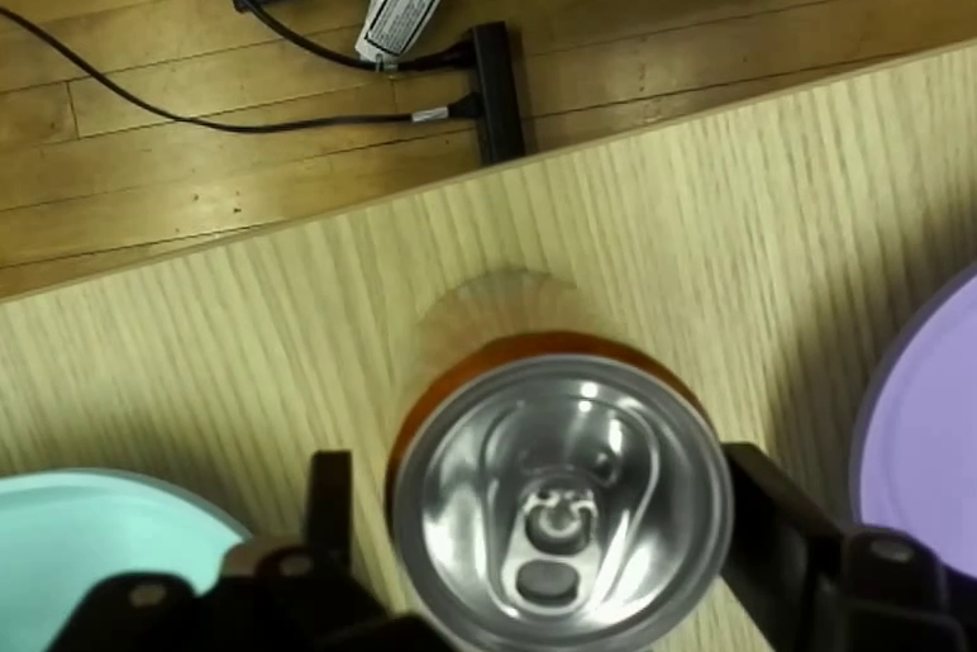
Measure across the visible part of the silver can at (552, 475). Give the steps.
Real size ≈ 5.3 cm
Endpoints: (396, 440), (730, 515)
Apparent size = √((730 - 396)² + (515 - 440)²) = 342 px
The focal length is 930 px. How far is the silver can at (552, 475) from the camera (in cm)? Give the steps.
Depth = focal length × real size / apparent size = 930 × 5.3 / 342 = 14.4 cm
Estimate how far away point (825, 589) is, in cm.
12.3
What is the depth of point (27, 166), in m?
0.96
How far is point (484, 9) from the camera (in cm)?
89.9
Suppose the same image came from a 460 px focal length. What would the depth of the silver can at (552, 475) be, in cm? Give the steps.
Depth = focal length × real size / apparent size = 460 × 5.3 / 342 = 7.1 cm
